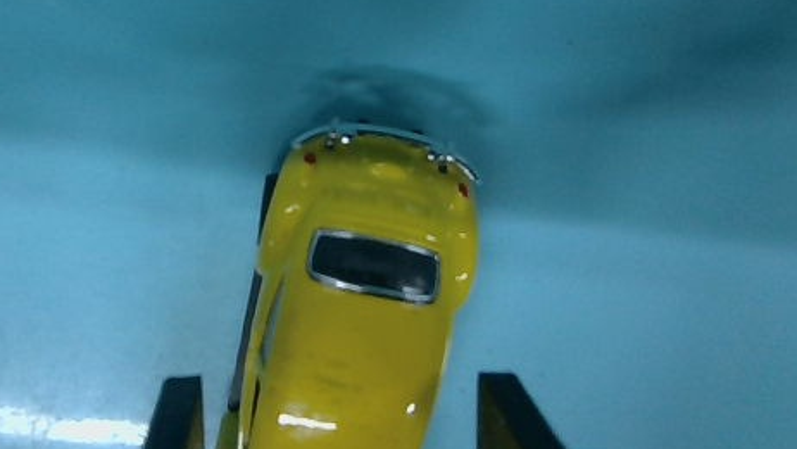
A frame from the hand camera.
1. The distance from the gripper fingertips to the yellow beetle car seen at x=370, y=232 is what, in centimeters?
approximately 3.9 cm
